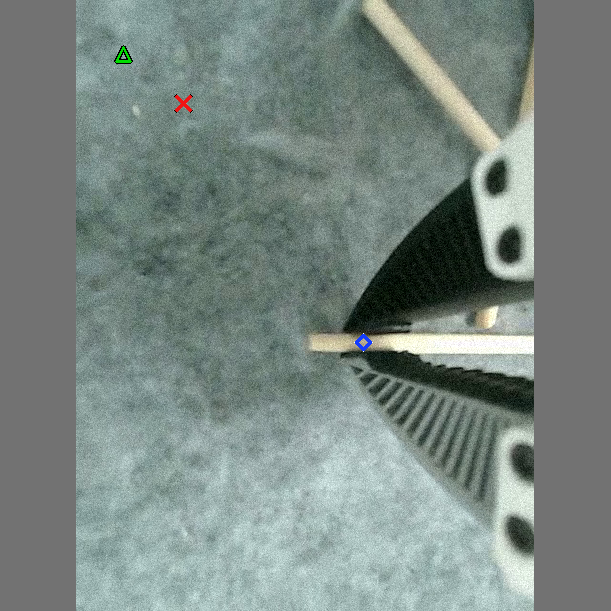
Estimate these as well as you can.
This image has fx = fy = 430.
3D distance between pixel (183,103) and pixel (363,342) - 79 mm.
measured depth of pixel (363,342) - 126 mm.
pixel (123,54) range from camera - 104 mm.
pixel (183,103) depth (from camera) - 109 mm.
